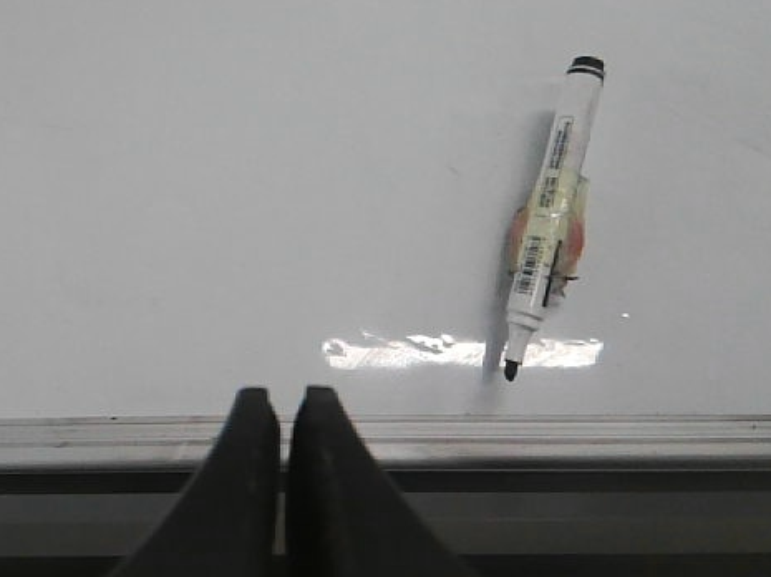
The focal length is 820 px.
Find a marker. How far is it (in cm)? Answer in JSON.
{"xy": [547, 226], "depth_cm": 32.6}
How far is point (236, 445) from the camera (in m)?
0.095
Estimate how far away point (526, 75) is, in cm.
36.7
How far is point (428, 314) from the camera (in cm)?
33.9
